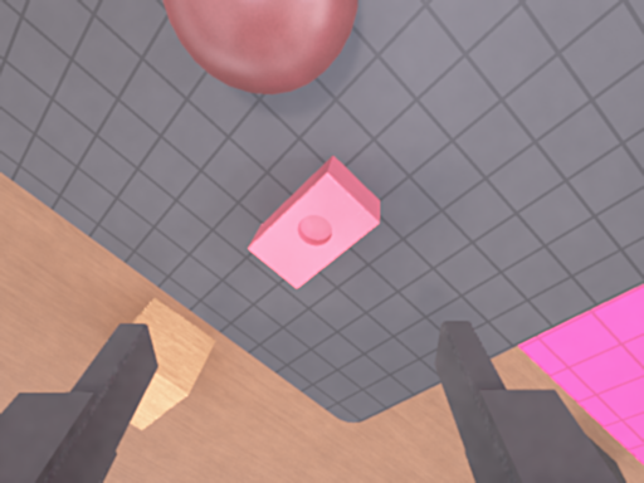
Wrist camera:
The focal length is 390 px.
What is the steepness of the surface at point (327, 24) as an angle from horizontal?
54°
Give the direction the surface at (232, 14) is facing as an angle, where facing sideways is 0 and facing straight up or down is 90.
80°
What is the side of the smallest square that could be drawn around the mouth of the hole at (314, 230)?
1.7 cm
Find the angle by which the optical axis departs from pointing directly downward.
32°
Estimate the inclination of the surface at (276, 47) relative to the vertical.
54°
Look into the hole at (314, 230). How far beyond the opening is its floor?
0.6 cm
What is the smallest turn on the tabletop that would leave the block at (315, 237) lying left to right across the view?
47°
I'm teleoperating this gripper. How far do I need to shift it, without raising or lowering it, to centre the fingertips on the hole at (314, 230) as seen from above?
1.2 cm
